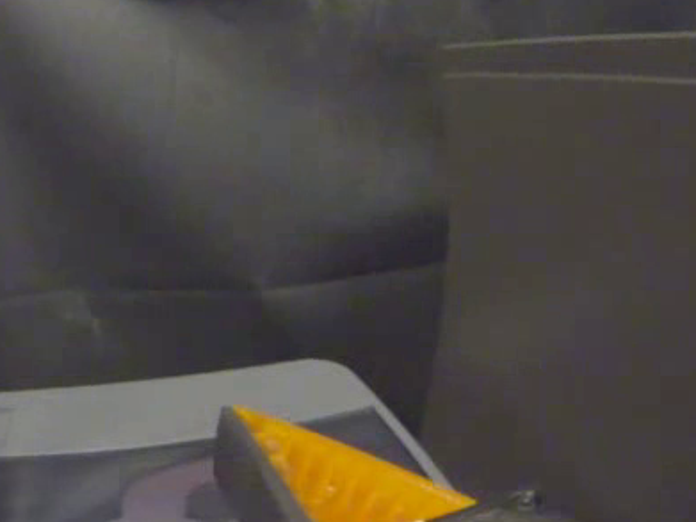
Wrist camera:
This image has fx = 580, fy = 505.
Determine the distance from point (25,325) to the black cloth wall @ (27,143). Roughly is fine.
21 centimeters.
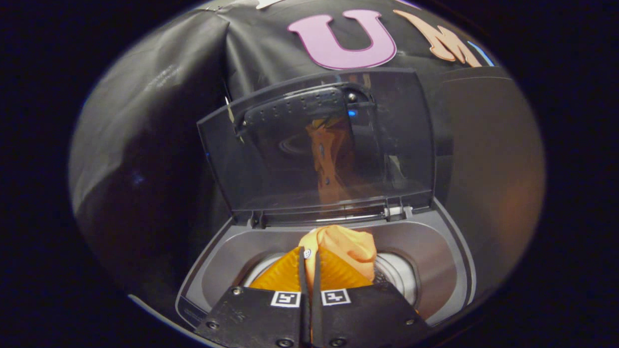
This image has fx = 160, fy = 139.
Determine the distance from point (424,178) to the lid @ (267,164). Roughly is fine.
22 centimeters.
